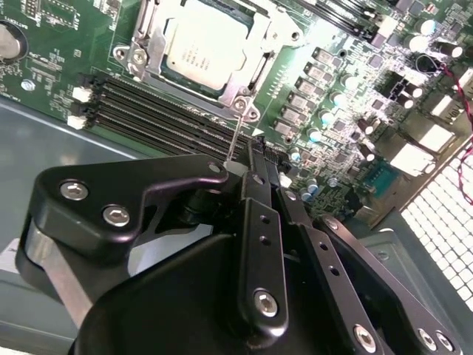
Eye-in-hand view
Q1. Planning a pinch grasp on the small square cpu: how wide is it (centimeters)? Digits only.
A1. 4.3

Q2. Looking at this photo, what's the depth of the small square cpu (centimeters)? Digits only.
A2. 17.4

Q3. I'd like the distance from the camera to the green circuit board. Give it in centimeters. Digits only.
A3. 18.5

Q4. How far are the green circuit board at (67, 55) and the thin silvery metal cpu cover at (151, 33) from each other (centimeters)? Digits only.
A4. 6.0

